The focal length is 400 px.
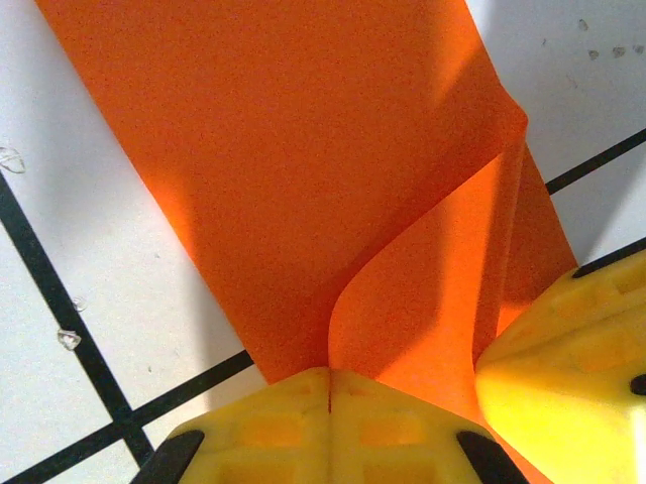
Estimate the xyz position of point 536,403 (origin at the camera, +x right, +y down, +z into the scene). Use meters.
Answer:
(0.043, 0.032, 0.079)

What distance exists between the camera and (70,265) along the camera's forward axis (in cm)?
7.7

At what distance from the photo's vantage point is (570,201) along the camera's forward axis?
0.123 m

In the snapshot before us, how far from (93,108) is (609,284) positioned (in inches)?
4.63

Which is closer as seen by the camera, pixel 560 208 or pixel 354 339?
pixel 354 339

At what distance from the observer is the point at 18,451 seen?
0.244 ft

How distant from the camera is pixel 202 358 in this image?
8.6cm

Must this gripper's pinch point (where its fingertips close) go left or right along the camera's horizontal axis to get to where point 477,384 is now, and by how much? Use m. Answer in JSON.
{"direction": "right", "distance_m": 0.036}

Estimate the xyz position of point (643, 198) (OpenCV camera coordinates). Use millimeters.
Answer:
(110, -16, 135)

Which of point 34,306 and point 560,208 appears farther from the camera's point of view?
point 560,208

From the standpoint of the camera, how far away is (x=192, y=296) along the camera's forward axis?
3.34 inches

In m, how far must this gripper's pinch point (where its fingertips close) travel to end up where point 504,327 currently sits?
0.053

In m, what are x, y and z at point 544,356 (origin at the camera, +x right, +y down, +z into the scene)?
(0.046, 0.023, 0.081)

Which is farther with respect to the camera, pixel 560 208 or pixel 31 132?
pixel 560 208

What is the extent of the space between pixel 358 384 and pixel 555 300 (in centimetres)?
5.5

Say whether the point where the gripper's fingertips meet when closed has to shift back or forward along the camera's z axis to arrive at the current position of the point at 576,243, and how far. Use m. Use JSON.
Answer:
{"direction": "forward", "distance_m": 0.030}

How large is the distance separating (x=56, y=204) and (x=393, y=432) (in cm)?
7.7

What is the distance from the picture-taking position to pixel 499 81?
4.45 inches

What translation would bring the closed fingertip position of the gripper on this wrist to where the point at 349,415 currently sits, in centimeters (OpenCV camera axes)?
(0.4, -0.4, -2.4)

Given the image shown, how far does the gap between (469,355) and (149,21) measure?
10.6cm

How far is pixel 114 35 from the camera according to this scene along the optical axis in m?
0.079

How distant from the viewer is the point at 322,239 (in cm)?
9.5

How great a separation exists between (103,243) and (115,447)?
41 mm

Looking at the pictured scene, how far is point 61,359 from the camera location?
0.077m

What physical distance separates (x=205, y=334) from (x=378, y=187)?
53mm
